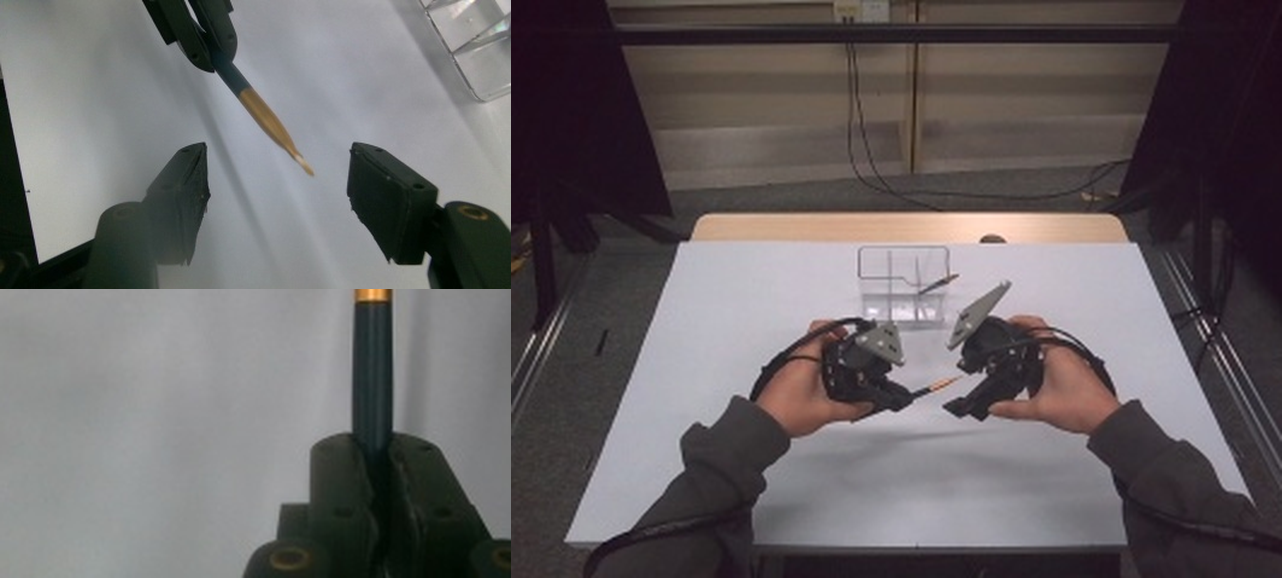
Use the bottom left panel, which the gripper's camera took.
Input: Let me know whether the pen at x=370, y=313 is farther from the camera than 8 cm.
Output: yes
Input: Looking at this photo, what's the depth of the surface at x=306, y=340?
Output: 19.5 cm
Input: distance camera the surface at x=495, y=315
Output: 19.1 cm
